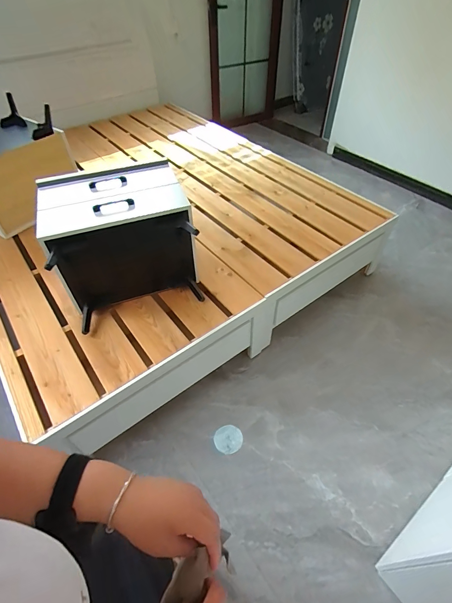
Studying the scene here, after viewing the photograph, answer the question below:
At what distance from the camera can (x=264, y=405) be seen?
4.352 feet

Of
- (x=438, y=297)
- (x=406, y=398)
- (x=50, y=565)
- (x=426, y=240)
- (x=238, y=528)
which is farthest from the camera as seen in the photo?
(x=426, y=240)

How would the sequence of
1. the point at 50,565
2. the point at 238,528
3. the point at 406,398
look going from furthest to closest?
the point at 406,398 > the point at 238,528 > the point at 50,565

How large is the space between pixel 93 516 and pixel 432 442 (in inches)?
52.00

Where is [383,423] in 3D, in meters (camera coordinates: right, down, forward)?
(0.617, 0.479, 1.272)

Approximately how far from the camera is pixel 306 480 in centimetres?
115.2

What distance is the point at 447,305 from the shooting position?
1.596 metres

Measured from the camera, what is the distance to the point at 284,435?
1254 millimetres

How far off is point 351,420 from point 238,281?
2.325ft

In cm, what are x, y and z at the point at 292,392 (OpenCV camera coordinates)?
(28.1, 38.1, 136.1)

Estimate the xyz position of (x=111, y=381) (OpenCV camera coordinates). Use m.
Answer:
(-0.365, 0.256, 1.034)

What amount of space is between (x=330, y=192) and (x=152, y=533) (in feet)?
5.429

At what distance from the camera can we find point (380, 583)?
956mm

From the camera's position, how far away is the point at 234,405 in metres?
1.338

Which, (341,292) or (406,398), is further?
(341,292)

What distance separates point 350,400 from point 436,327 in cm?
59.4

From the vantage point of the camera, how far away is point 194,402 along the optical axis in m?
1.337

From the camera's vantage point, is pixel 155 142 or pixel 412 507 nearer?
pixel 412 507

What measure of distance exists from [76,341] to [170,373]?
0.346 m

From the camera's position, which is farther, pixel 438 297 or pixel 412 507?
pixel 438 297

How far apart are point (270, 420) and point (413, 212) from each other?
168.3 cm

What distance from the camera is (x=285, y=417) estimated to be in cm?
129.9

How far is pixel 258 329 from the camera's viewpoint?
1.352 m
